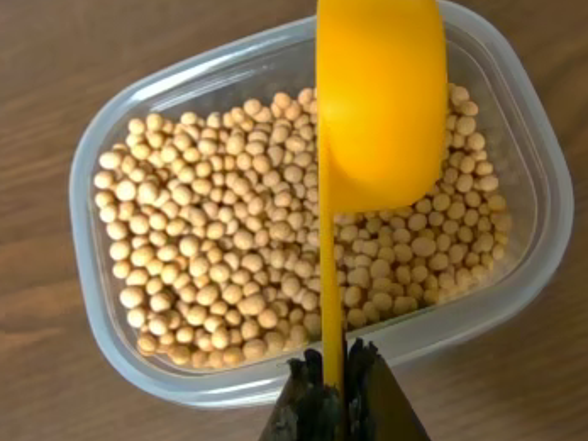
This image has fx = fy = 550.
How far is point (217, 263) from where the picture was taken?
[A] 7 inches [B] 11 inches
[A] 7 inches
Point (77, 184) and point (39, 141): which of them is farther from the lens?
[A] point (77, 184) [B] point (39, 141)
[B] point (39, 141)
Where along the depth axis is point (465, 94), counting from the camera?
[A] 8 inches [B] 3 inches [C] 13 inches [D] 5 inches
[A] 8 inches
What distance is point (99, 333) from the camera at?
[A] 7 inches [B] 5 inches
[A] 7 inches
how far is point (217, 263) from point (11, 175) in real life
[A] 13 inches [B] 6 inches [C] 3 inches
[B] 6 inches
